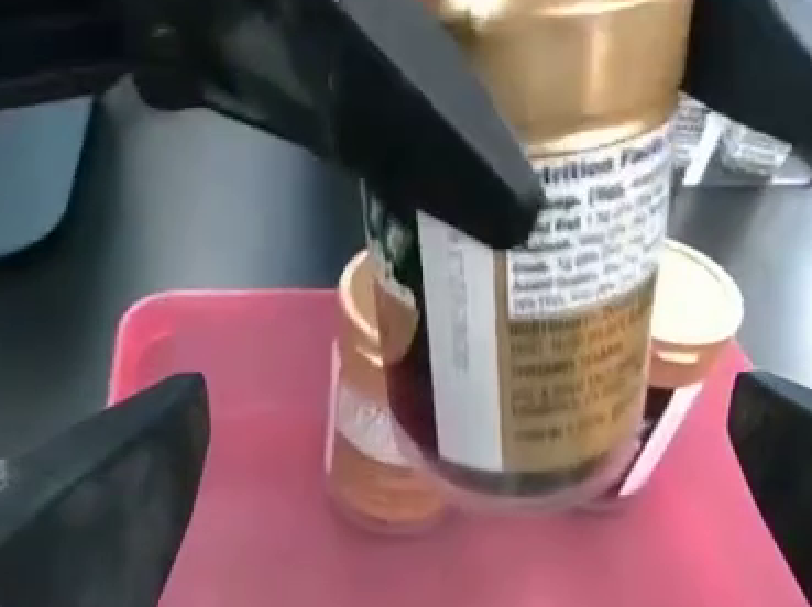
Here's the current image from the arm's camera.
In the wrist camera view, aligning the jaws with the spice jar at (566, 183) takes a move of 10mm right and 34mm up.
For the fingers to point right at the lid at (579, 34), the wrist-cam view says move up.
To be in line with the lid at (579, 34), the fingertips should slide 10mm right.
